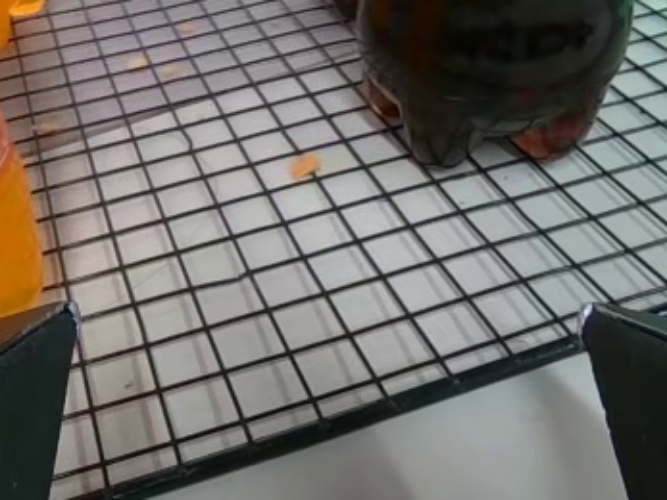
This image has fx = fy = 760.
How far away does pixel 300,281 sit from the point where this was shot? 0.172 m
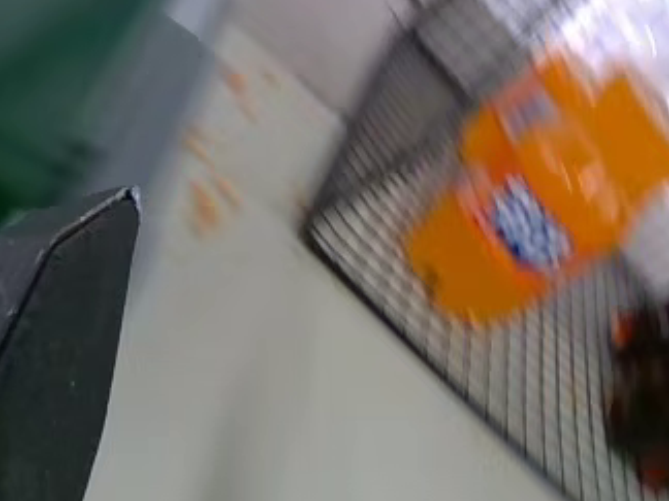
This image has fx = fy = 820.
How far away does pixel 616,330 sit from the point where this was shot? 0.481 m
